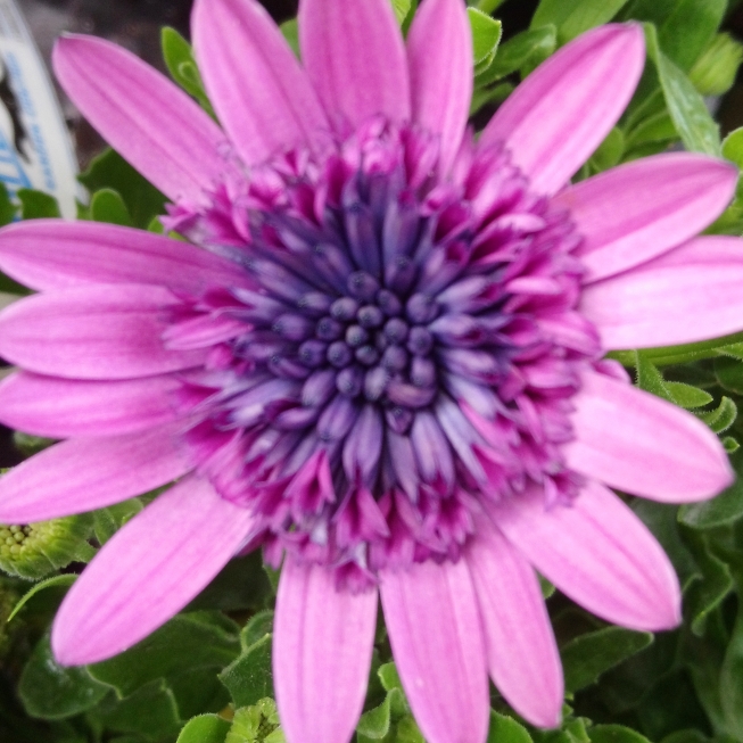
Does the blue-purple floret at column 388, row 348 surpass 2 centimeters in width? Reply YES or NO.
YES
What's the distance to the blue-purple floret at column 388, row 348 from the camera position?
From the viewpoint of this photo, the blue-purple floret at column 388, row 348 is 10.2 centimeters away.
Determine whether the green leaf at column 171, row 652 or the pink petal at column 516, row 628 is closer to the camera.
For the green leaf at column 171, row 652 versus the pink petal at column 516, row 628, closer to the camera is the pink petal.
how far is the pink petal at column 516, row 628 from the green leaf at column 171, row 652 in real life
The distance from the green leaf at column 171, row 652 to the pink petal at column 516, row 628 is 4.0 centimeters.
